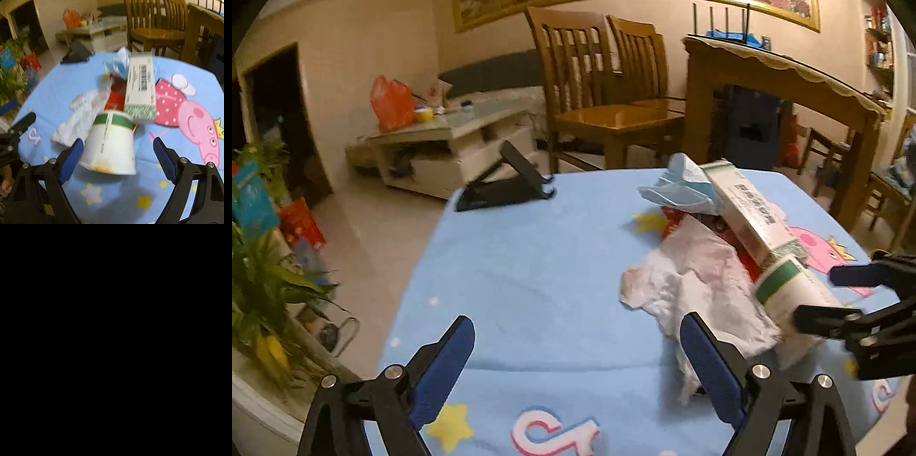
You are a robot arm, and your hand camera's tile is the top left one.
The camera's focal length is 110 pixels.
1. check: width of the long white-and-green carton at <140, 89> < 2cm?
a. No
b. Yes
a
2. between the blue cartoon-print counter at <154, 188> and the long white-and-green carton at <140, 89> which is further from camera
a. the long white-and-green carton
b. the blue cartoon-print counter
a
